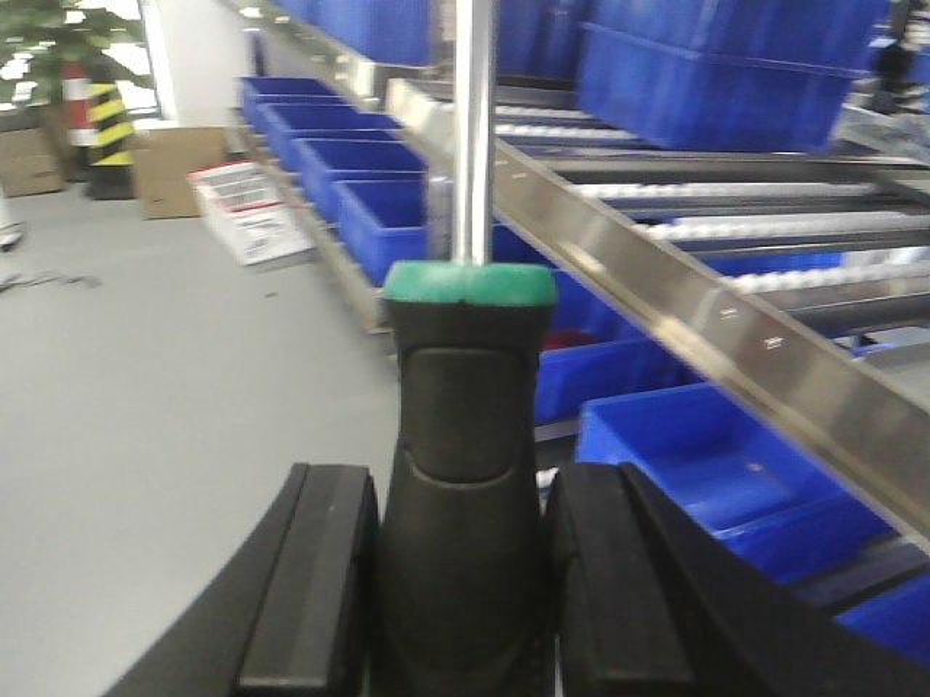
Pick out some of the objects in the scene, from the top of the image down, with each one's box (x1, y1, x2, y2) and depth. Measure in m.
1. blue plastic bin: [498, 0, 546, 76]; 1.647 m
2. blue plastic bin: [580, 25, 863, 152]; 1.263 m
3. blue plastic bin: [259, 105, 401, 171]; 2.628 m
4. cardboard box: [0, 125, 65, 197]; 3.168 m
5. cardboard box: [132, 128, 227, 219]; 2.968 m
6. blue plastic bin: [296, 139, 424, 222]; 2.350 m
7. white crate: [189, 161, 312, 266]; 2.711 m
8. blue plastic bin: [336, 180, 543, 286]; 2.035 m
9. blue plastic bin: [535, 270, 699, 423]; 1.383 m
10. blue plastic bin: [577, 383, 889, 582]; 1.322 m
11. blue plastic bin: [837, 574, 930, 665]; 0.921 m

